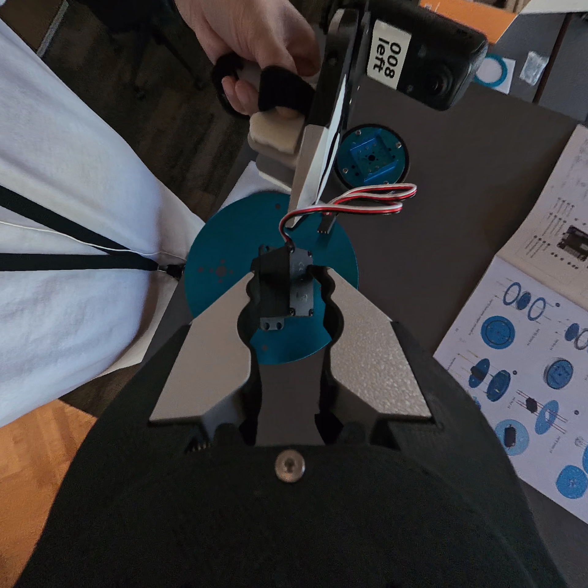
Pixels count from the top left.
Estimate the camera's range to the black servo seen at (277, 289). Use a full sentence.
The camera is separated from the black servo seen at (277, 289) by 14.2 centimeters.
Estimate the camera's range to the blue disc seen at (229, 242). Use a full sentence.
The camera is separated from the blue disc seen at (229, 242) by 17.5 centimeters.
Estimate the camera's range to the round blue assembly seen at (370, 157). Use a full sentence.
The camera is separated from the round blue assembly seen at (370, 157) by 29.6 centimeters.
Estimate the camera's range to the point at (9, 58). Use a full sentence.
The camera is separated from the point at (9, 58) by 18.0 centimeters.
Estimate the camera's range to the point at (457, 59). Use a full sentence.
The camera is separated from the point at (457, 59) by 16.8 centimeters.
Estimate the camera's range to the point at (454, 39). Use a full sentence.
The camera is separated from the point at (454, 39) by 16.4 centimeters.
